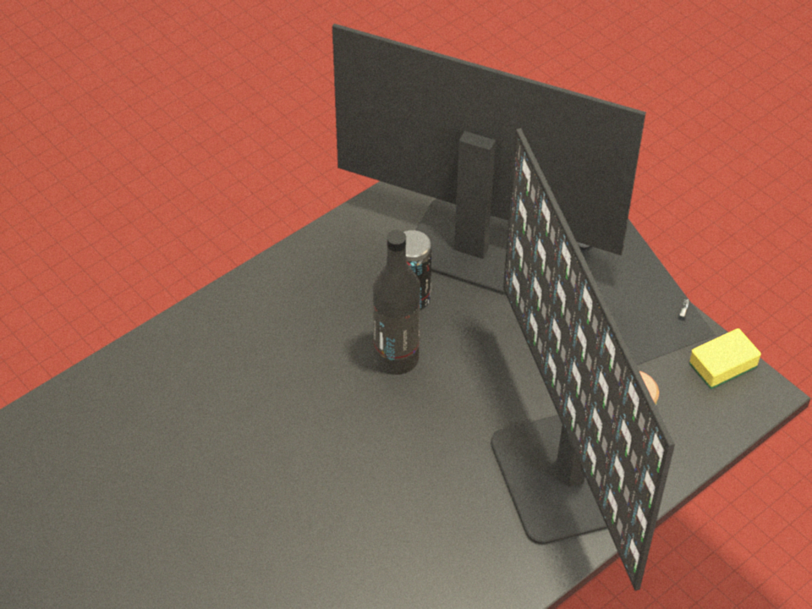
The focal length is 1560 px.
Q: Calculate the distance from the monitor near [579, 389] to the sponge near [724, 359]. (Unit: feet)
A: My estimate is 1.4 feet.
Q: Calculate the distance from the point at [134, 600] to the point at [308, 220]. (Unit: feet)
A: My estimate is 5.4 feet.
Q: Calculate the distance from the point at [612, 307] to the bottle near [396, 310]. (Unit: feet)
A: My estimate is 1.4 feet.
